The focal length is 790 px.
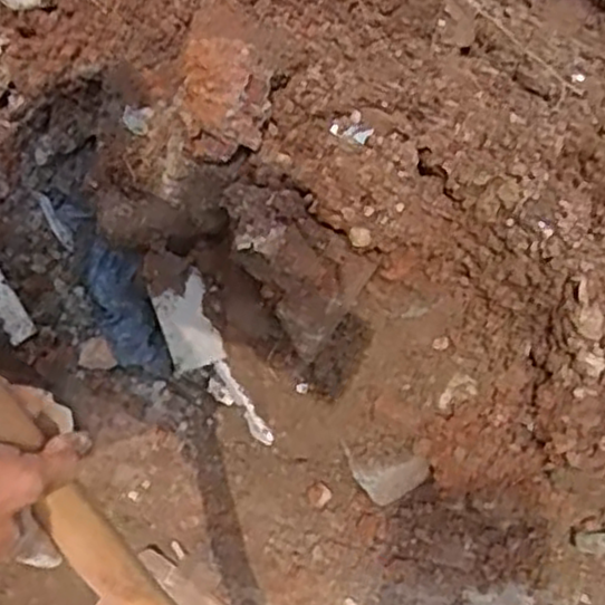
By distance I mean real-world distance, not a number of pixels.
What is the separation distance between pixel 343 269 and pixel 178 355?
253 millimetres

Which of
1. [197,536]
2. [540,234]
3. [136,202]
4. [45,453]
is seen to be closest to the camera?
[45,453]

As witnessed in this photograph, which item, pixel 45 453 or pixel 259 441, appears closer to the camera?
pixel 45 453

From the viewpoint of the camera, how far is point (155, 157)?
0.821 meters

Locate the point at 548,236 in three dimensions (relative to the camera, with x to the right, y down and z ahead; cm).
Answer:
(24.5, -6.6, 76.7)

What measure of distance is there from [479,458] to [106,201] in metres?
0.486

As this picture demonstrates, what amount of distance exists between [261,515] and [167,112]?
1.577 feet

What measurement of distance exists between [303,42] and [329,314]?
0.306 meters

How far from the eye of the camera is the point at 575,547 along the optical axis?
894 millimetres

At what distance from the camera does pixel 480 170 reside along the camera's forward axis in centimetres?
75.7

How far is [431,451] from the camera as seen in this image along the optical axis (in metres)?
0.851

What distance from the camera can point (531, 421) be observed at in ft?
2.718

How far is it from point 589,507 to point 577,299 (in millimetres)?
268

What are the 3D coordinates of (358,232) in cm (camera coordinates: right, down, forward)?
(5.4, -6.7, 75.2)

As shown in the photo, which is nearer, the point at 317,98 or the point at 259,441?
the point at 317,98

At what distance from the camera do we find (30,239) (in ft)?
3.574

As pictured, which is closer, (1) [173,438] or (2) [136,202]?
(2) [136,202]

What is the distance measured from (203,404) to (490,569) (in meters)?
0.408

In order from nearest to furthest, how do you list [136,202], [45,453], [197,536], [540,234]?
[45,453] < [540,234] < [136,202] < [197,536]

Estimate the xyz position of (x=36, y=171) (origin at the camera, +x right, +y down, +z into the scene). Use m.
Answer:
(-0.349, -0.173, 1.070)

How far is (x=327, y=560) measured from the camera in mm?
927

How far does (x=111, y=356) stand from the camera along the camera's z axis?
1.036 m

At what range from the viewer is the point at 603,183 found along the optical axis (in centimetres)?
83.1
